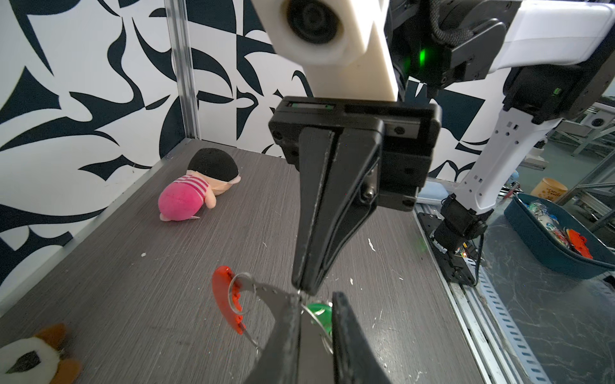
Give the depth of the point at x=482, y=322 relative to the camera. [metres]
=> 0.427
Say the depth of the point at x=293, y=34. [metres]
=> 0.080
Give me the depth of the point at x=464, y=22. [metres]
=> 0.164
Work out how far the point at x=452, y=202 is from the camera's viewpoint. [metres]
=> 0.486
